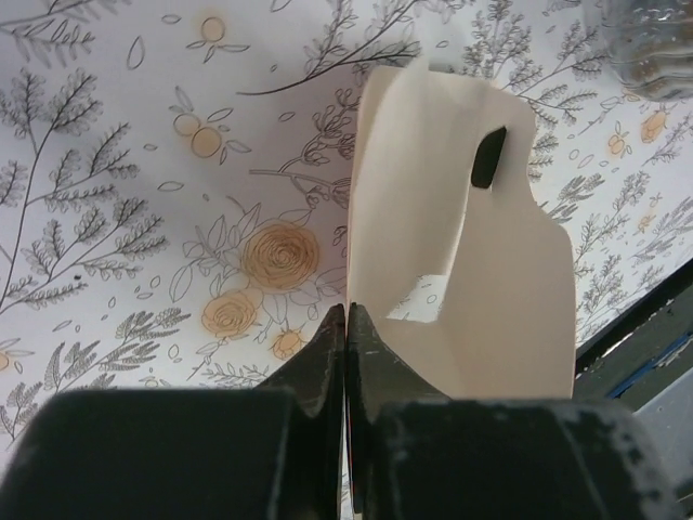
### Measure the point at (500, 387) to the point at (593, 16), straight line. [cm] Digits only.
18.5

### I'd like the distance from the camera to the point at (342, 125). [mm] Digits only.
191

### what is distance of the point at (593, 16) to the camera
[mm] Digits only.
206

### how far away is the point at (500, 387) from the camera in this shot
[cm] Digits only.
15.9

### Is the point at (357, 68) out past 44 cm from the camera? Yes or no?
no

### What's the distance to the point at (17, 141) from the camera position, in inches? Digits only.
6.1

